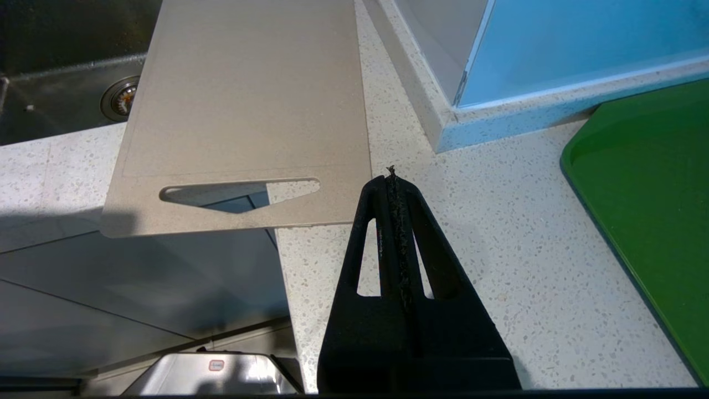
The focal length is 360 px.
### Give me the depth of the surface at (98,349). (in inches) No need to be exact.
Estimated at 32 inches.

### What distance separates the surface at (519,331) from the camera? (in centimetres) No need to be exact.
Around 29 centimetres.

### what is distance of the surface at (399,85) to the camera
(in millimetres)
It's 412 millimetres away.

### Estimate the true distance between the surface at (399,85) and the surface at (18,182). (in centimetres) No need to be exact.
That's roughly 41 centimetres.

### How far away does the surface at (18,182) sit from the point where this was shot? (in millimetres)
Estimated at 350 millimetres.

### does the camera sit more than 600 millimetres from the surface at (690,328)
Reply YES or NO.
NO

